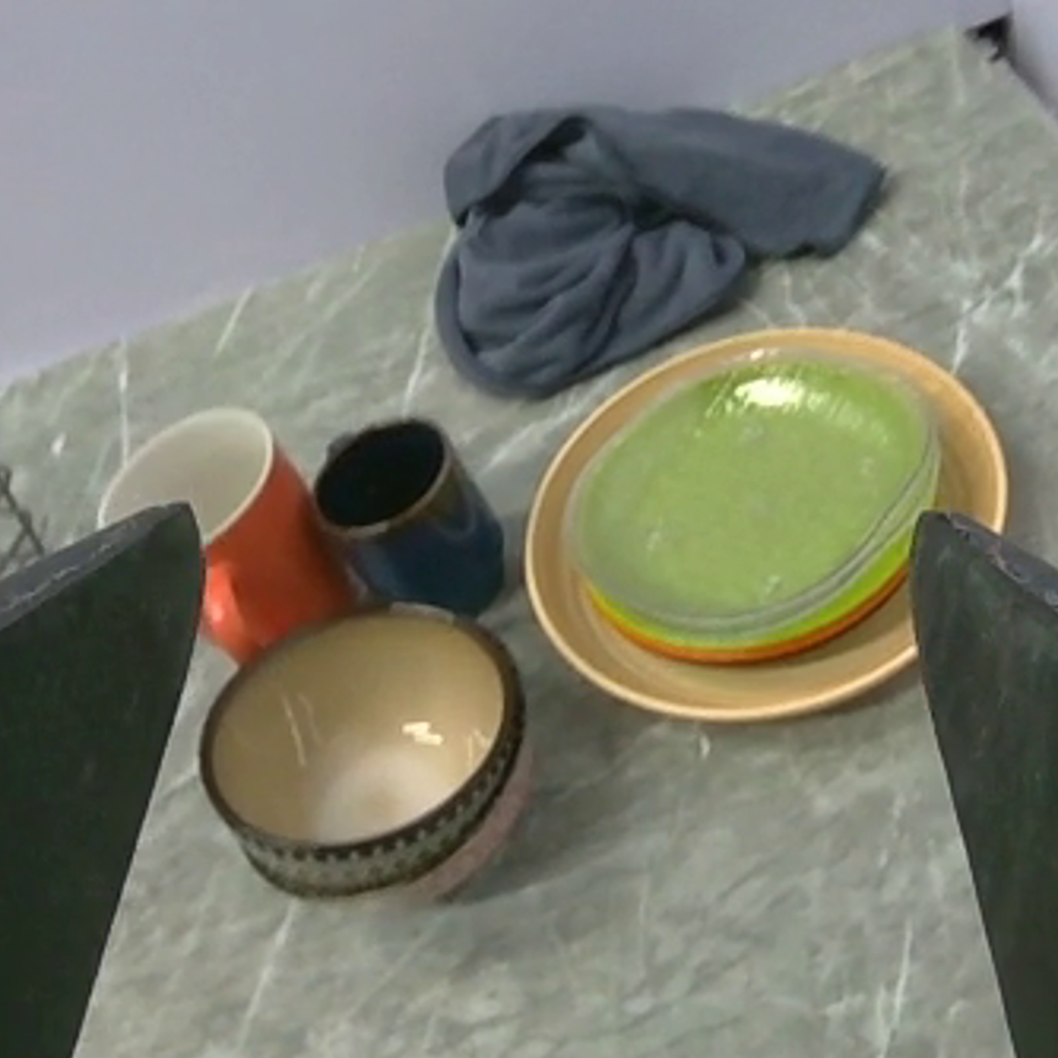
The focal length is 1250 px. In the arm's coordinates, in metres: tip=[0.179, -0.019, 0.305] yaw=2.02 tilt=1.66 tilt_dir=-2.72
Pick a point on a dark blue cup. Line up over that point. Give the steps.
Dark blue cup: pixel (413, 527)
Going straight down, the gripper lands: below the picture
Error right in the picture ≈ -0.156 m
Error up in the picture ≈ 0.220 m
Picture right, in the arm's axes = (cos(yaw), sin(yaw)) = (cos(2.02), sin(2.02)) = (-0.434, 0.901)
Picture up, in the arm's axes = (-sin(yaw), cos(yaw)) = (-0.901, -0.434)
Move = error right × picture right + error up × picture up = -0.156 × (-0.434, 0.901) + 0.220 × (-0.901, -0.434) = (-0.131, -0.236) m
Goal = tip + move = (0.179, -0.019) + (-0.131, -0.236) = (0.048, -0.255) m
Length of the move = √((-0.131)² + (-0.236)²) = 0.270 m
Lined up to begin with (within 0.02 m)? 0.270 ≥ 0.02, so no
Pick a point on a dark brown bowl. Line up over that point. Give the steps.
Dark brown bowl: pixel (362, 745)
Going straight down, the gripper lands: below the picture
Error right in the picture ≈ -0.186 m
Error up in the picture ≈ 0.148 m
Picture right, in the arm's axes = (cos(yaw), sin(yaw)) = (cos(2.02), sin(2.02)) = (-0.434, 0.901)
Picture up, in the arm's axes = (-sin(yaw), cos(yaw)) = (-0.901, -0.434)
Move = error right × picture right + error up × picture up = -0.186 × (-0.434, 0.901) + 0.148 × (-0.901, -0.434) = (-0.053, -0.232) m
Goal = tip + move = (0.179, -0.019) + (-0.053, -0.232) = (0.126, -0.251) m
Length of the move = √((-0.053)² + (-0.232)²) = 0.238 m
Lined up to begin with (within 0.02 m)? 0.238 ≥ 0.02, so no
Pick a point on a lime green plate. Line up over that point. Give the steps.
Lime green plate: pixel (758, 483)
Going straight down, the gripper lands: below the picture
Error right in the picture ≈ -0.022 m
Error up in the picture ≈ 0.239 m
Picture right, in the arm's axes = (cos(yaw), sin(yaw)) = (cos(2.02), sin(2.02)) = (-0.434, 0.901)
Picture up, in the arm's axes = (-sin(yaw), cos(yaw)) = (-0.901, -0.434)
Move = error right × picture right + error up × picture up = -0.022 × (-0.434, 0.901) + 0.239 × (-0.901, -0.434) = (-0.206, -0.124) m
Goal = tip + move = (0.179, -0.019) + (-0.206, -0.124) = (-0.027, -0.143) m
Length of the move = √((-0.206)² + (-0.124)²) = 0.240 m
Lined up to begin with (within 0.02 m)? 0.240 ≥ 0.02, so no
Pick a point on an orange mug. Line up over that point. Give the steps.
Orange mug: pixel (235, 552)
Going straight down, the gripper lands: below the picture
Error right in the picture ≈ -0.225 m
Error up in the picture ≈ 0.211 m
Picture right, in the arm's axes = (cos(yaw), sin(yaw)) = (cos(2.02), sin(2.02)) = (-0.434, 0.901)
Picture up, in the arm's axes = (-sin(yaw), cos(yaw)) = (-0.901, -0.434)
Move = error right × picture right + error up × picture up = -0.225 × (-0.434, 0.901) + 0.211 × (-0.901, -0.434) = (-0.092, -0.294) m
Goal = tip + move = (0.179, -0.019) + (-0.092, -0.294) = (0.087, -0.313) m
Length of the move = √((-0.092)² + (-0.294)²) = 0.308 m
Lined up to begin with (within 0.02 m)? 0.308 ≥ 0.02, so no
